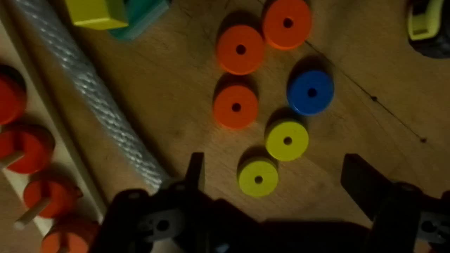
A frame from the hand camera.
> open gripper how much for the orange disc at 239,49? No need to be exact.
about 34 mm
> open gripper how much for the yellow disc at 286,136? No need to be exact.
about 35 mm
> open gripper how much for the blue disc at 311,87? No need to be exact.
about 36 mm
